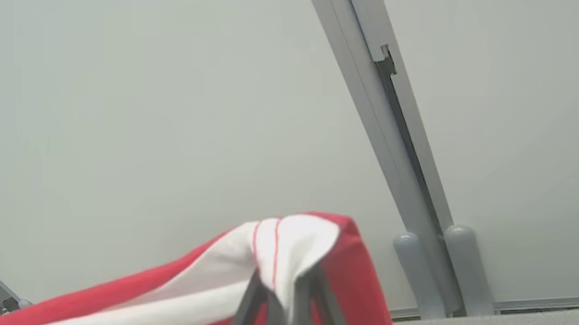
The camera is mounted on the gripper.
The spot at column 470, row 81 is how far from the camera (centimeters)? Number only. 51.9
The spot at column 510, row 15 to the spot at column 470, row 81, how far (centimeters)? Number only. 7.5
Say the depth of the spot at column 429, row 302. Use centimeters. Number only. 69.2
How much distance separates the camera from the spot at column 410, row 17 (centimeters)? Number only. 50.2
